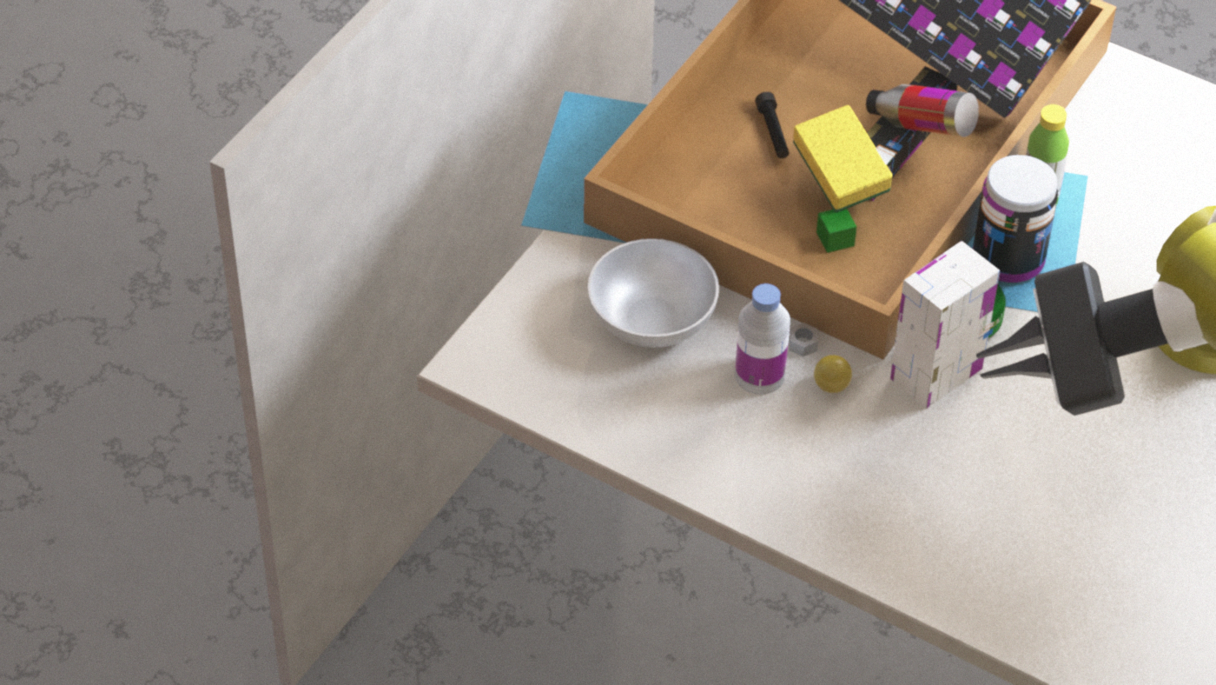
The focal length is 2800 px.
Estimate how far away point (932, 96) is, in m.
3.30
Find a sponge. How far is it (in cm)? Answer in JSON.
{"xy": [842, 158], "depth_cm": 327.2}
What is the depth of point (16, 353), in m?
4.23
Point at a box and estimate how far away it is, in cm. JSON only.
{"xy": [943, 323], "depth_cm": 302.8}
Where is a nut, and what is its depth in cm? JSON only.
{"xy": [803, 333], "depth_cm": 319.2}
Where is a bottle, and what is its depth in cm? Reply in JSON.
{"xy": [762, 342], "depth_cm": 307.4}
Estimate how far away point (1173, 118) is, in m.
3.44
